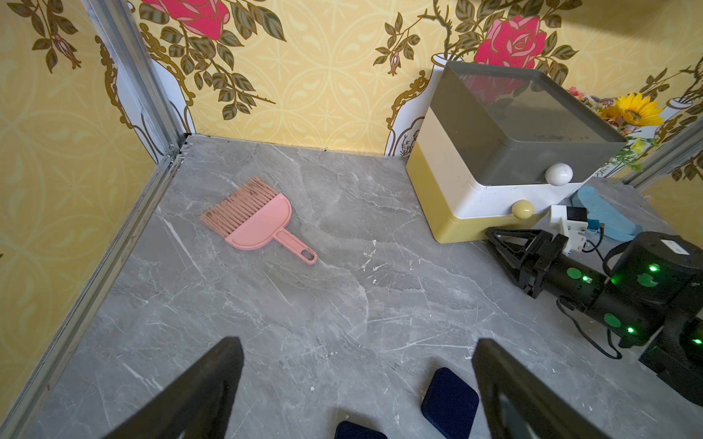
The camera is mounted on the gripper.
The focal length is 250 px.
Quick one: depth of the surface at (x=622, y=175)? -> I'd say 703 mm.
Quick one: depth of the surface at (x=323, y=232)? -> I'd say 436 mm.
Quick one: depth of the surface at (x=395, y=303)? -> I'd say 379 mm.
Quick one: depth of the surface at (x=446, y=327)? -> I'd say 369 mm.
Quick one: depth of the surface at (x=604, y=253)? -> I'd say 510 mm.
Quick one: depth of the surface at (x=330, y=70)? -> I'd say 464 mm.
